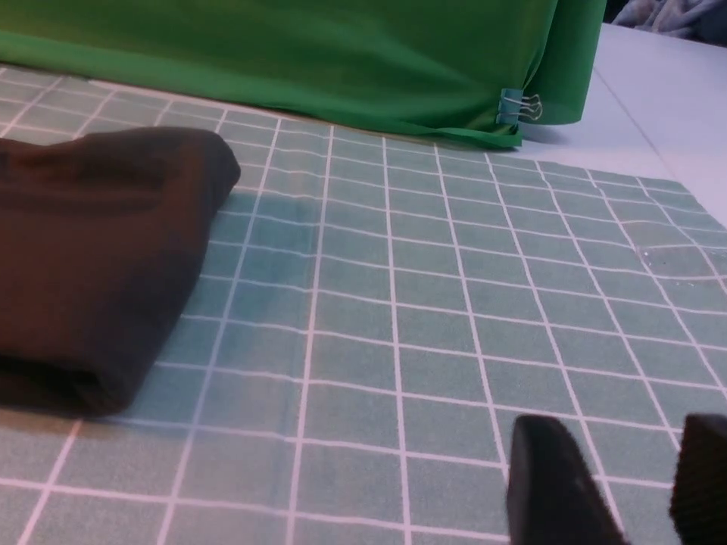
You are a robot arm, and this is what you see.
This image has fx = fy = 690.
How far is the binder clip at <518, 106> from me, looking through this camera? The camera is 630mm from the binder clip at <518, 106>.
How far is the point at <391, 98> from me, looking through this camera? The camera is 636mm from the point at <391, 98>.
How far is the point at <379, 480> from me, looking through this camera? The camera is 305mm from the point at <379, 480>.
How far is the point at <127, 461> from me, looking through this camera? The camera is 291mm from the point at <127, 461>.
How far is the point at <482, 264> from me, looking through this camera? The camera is 470mm from the point at <482, 264>.
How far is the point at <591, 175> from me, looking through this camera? The camera is 629mm from the point at <591, 175>.
